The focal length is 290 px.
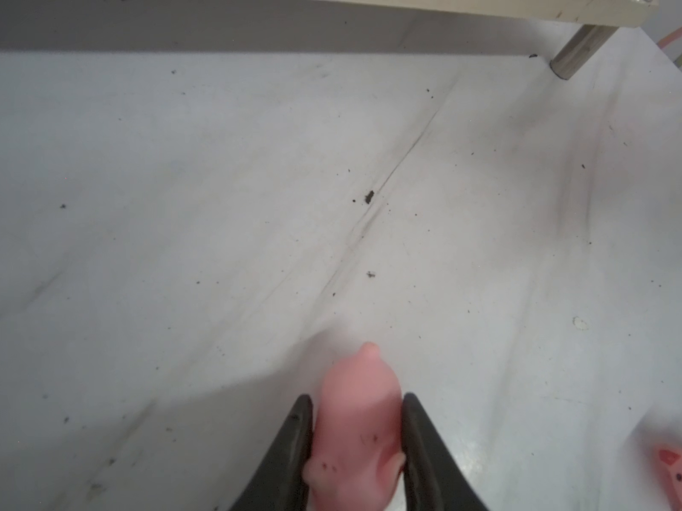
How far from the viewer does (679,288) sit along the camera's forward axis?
0.19 m

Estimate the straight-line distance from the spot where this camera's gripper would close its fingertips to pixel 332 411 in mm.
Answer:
12

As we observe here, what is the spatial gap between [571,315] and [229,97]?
0.21m

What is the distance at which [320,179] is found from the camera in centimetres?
14.4

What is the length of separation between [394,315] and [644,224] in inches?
8.90

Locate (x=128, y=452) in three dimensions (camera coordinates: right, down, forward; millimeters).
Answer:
(-64, 56, 92)

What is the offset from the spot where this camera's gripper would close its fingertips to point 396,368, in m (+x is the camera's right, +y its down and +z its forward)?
(0.018, -0.004, 0.025)

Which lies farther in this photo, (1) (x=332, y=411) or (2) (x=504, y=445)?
(2) (x=504, y=445)

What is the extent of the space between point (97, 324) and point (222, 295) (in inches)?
1.51

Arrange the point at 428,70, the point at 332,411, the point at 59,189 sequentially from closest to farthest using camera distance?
the point at 332,411 → the point at 59,189 → the point at 428,70

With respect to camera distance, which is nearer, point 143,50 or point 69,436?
point 69,436

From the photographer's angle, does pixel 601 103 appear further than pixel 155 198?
Yes

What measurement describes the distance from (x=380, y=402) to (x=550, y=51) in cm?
35.5

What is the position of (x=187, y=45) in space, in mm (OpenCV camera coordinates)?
(-80, -104, 154)

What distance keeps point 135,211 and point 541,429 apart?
0.19 metres

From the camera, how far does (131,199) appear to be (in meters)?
0.12

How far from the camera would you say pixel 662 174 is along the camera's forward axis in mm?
241

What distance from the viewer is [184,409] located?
0.10 m

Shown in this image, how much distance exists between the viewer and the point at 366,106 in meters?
0.17

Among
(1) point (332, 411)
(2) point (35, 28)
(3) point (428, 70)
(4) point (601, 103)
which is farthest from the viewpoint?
(4) point (601, 103)

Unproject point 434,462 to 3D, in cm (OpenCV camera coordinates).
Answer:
(2.2, 4.4, 6.6)

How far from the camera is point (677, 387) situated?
155 mm

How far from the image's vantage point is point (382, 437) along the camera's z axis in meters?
0.08

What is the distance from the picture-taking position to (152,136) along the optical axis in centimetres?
13.1

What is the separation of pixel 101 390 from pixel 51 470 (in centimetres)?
2.0

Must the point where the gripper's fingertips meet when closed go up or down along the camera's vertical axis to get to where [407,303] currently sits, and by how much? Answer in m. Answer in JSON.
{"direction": "up", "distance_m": 0.028}

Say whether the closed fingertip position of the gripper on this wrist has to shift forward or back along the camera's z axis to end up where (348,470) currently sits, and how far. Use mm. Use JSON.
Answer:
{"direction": "back", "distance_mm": 19}
